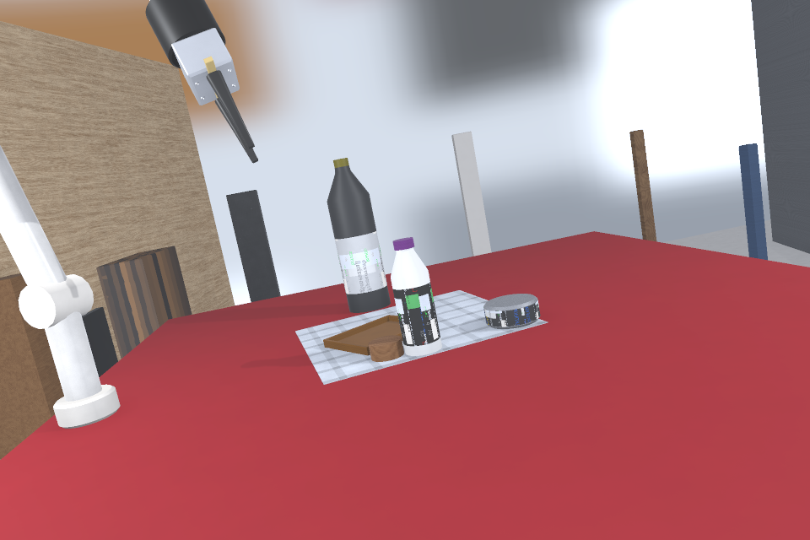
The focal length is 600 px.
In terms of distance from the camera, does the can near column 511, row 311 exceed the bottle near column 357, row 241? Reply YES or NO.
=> NO.
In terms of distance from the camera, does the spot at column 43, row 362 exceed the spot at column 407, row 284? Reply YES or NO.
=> YES.
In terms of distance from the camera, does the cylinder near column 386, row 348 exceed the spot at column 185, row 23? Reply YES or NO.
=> YES.
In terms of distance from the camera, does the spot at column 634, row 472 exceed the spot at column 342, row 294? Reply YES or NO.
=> NO.
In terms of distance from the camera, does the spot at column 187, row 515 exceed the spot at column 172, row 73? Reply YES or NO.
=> NO.
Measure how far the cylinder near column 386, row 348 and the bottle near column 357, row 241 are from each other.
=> 37.7 cm.
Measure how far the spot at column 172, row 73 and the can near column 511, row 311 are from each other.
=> 550.5 cm.
